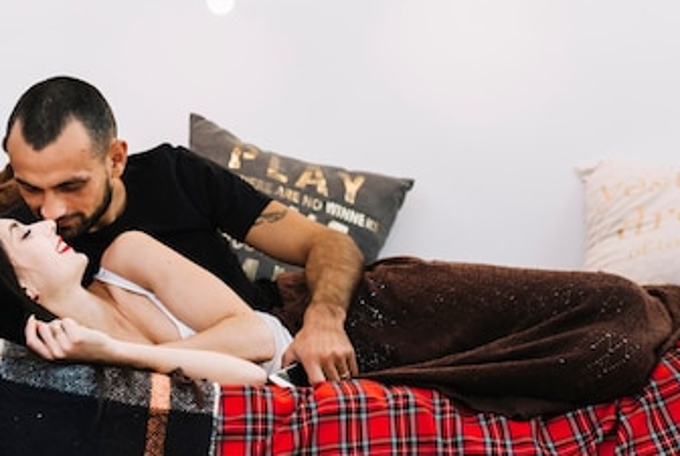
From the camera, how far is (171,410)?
1402 millimetres

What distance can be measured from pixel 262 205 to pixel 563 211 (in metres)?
0.90

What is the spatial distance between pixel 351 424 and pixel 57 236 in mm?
494

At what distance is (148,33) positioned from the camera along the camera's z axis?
2.65m

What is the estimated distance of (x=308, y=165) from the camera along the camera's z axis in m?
2.49

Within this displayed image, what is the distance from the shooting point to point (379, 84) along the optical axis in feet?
8.79

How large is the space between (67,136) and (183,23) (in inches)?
39.7

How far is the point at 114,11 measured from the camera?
264 centimetres

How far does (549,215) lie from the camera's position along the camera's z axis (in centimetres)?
267

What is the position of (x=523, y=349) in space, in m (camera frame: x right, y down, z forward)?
(0.25, 0.16, 1.63)

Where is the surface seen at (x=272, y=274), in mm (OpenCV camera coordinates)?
(-134, 91, 2332)

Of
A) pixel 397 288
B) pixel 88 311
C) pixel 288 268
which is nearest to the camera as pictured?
pixel 88 311

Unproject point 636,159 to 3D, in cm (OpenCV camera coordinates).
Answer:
(65, -15, 264)

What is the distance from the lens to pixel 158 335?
1.66m

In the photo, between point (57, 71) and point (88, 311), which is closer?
point (88, 311)

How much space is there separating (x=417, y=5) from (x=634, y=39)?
0.49 meters

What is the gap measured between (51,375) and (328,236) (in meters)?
0.69

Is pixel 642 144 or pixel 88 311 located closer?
pixel 88 311

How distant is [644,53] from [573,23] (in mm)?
171

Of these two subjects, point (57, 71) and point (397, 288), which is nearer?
point (397, 288)

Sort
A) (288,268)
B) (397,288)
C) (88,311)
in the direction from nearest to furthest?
(88,311) → (397,288) → (288,268)

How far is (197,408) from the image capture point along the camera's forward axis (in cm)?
141

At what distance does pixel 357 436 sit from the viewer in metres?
1.46
